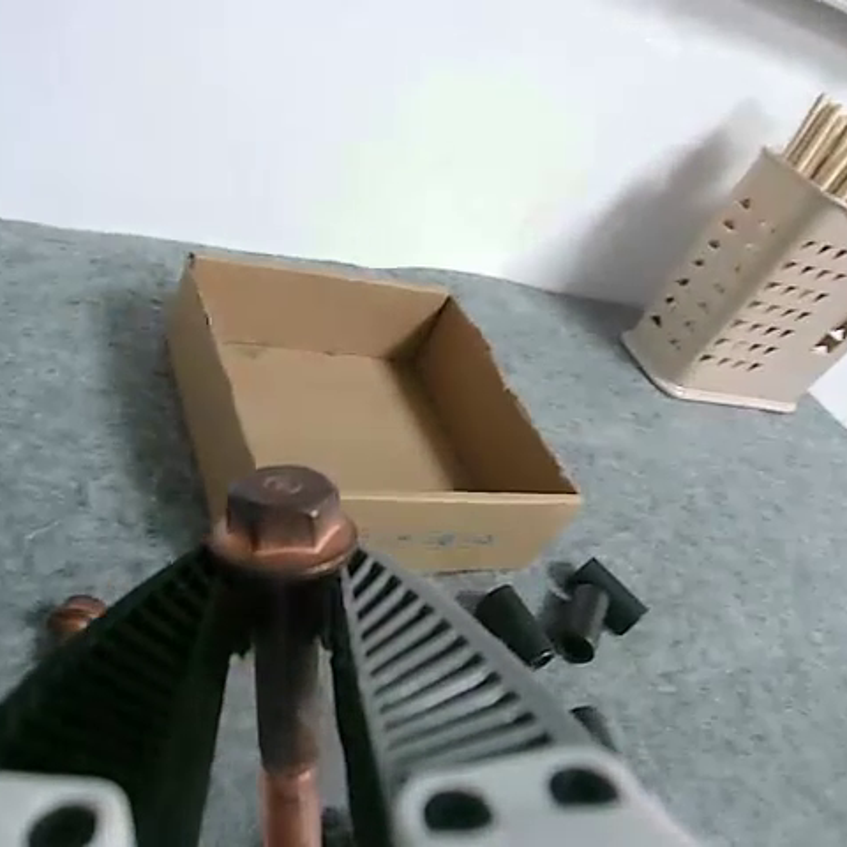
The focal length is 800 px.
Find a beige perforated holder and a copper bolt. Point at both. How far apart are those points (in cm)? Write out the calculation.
Beige perforated holder: at (789, 263), depth ≈ 48.9 cm
Copper bolt: at (283, 512), depth ≈ 11.3 cm
Gap in the image plane ≈ 31.5 cm
Depth gap = 48.9 - 11.3 = 37.6 cm
Straight-line distance = √(gap in the image plane² + depth gap²) = √(31.5² + 37.6²) = 49.1 cm
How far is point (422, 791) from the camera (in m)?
0.074
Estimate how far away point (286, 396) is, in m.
0.406
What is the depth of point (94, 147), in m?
0.419
